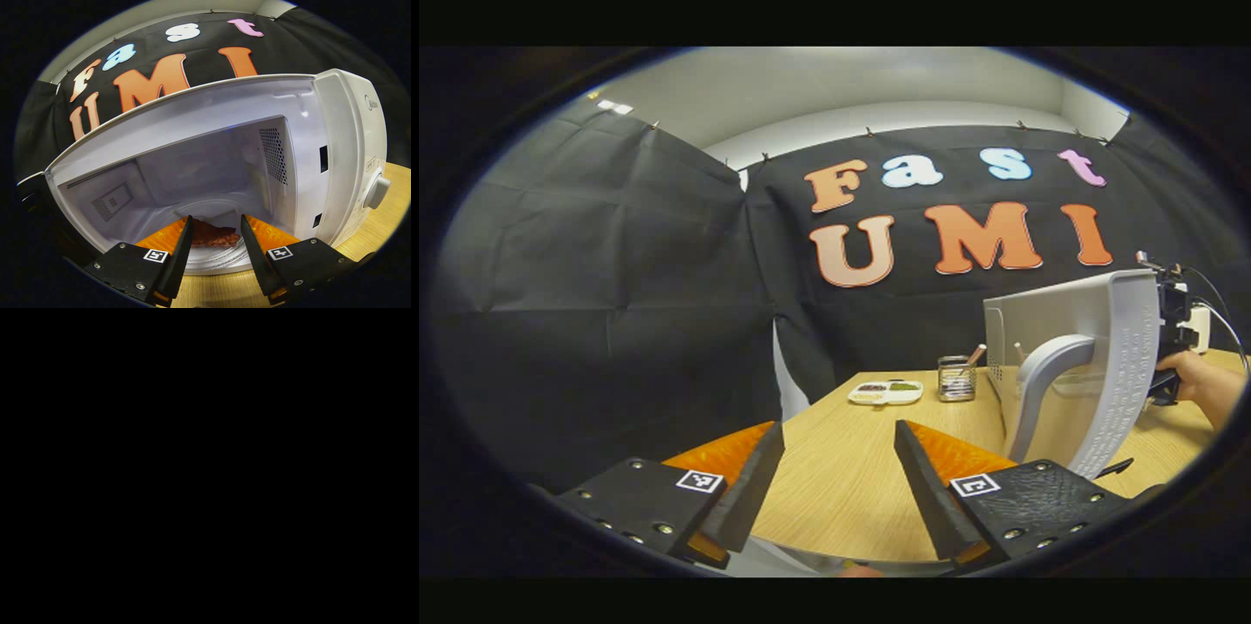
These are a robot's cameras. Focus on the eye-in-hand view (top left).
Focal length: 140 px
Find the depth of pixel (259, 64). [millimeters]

roughly 445 millimeters

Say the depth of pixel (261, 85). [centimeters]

roughly 6.7 centimeters

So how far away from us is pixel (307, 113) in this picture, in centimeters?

roughly 7.0 centimeters

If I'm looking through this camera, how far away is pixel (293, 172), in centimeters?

roughly 8.5 centimeters

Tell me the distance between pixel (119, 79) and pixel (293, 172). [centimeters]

roughly 72.5 centimeters

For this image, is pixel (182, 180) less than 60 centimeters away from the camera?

yes

